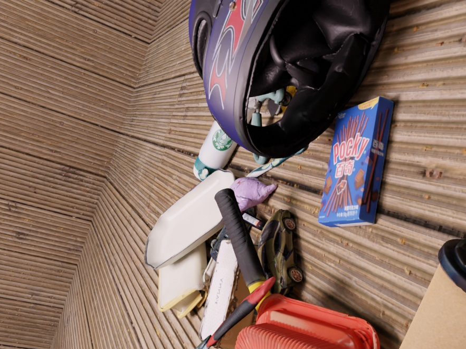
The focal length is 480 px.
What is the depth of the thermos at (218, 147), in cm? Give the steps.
Edges: (224, 131), (200, 180)
Real size parallel to the image plane: about 11.3 cm
Size in the image = sqrt((224 - 200)^2 + (180 - 131)^2) = 55 px
Distance = focal length * real size / size in the image = 480 * 11.3 / 55 = 98.6 cm
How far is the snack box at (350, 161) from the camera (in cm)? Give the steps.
Edges: (366, 101), (345, 226)
Real size parallel to the image plane: about 15.9 cm
Size in the image = sqrt((366 - 345)^2 + (226 - 101)^2) = 127 px
Distance = focal length * real size / size in the image = 480 * 15.9 / 127 = 60.1 cm
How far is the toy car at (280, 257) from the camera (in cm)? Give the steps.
Edges: (274, 212), (286, 295)
Real size parallel to the image plane: about 12.2 cm
Size in the image = sqrt((286 - 274)^2 + (295 - 212)^2) = 84 px
Distance = focal length * real size / size in the image = 480 * 12.2 / 84 = 69.7 cm
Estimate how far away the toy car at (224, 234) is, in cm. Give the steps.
Edges: (209, 253), (256, 212)
Real size parallel to the image plane: about 11.1 cm
Size in the image = sqrt((256 - 209)^2 + (253 - 212)^2) = 62 px
Distance = focal length * real size / size in the image = 480 * 11.1 / 62 = 85.9 cm
